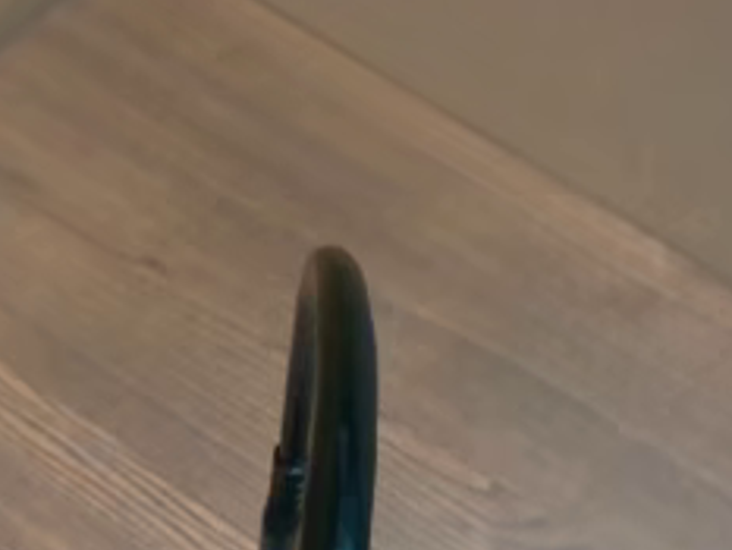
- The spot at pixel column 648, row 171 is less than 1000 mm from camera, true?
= Yes
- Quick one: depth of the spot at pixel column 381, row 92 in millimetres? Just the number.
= 818
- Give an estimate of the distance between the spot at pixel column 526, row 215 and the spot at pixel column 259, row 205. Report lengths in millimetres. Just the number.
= 201
